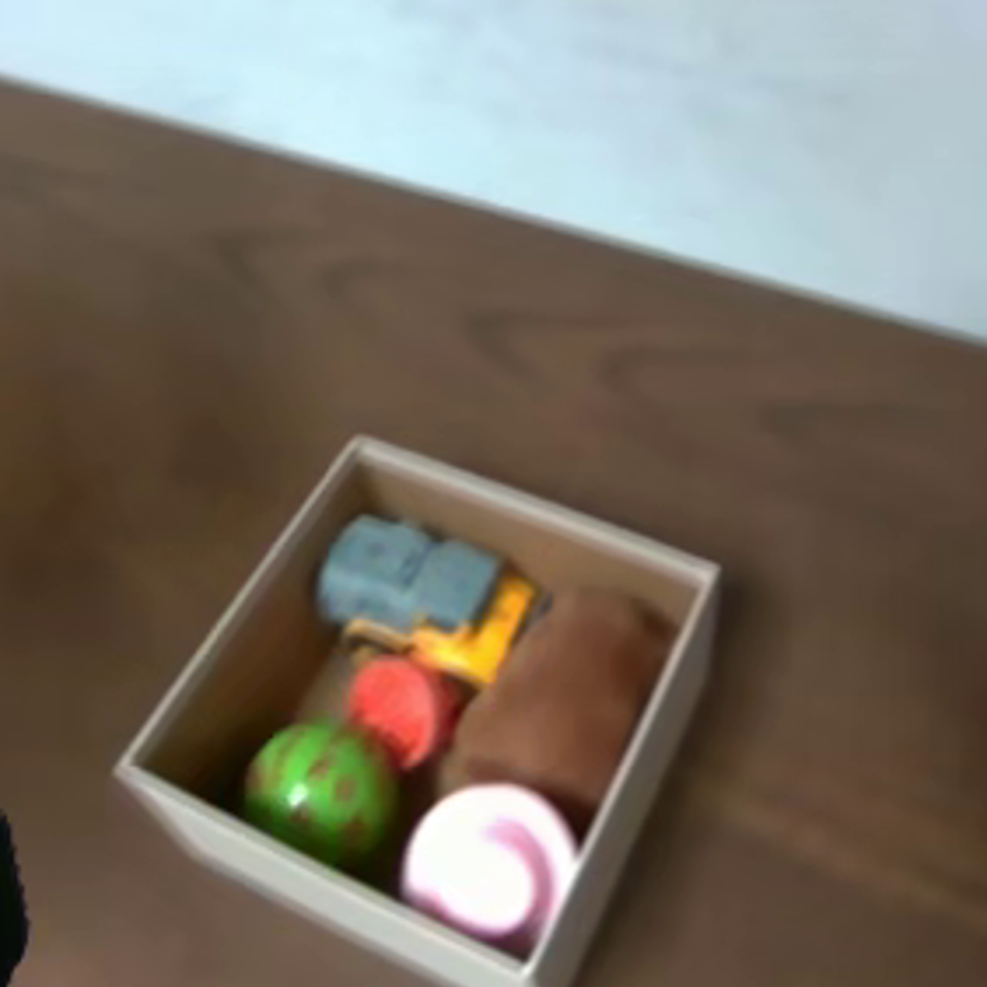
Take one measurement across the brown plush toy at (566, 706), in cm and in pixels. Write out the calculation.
Real span ≈ 6.0 cm
Edge pixels: (499, 677), (627, 734)
Span in the image = √((627 - 499)² + (734 - 677)²) = 140 px
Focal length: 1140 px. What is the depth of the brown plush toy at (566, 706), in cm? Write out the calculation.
Depth = focal length · real span / span in the image = 1140 · 6.0 / 140 = 48.9 cm
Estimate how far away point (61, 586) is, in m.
0.632
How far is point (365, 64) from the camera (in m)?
0.740
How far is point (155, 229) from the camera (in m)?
0.804
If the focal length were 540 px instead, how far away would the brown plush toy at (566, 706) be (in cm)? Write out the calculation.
Depth = focal length · real span / span in the image = 540 · 6.0 / 140 = 23.1 cm
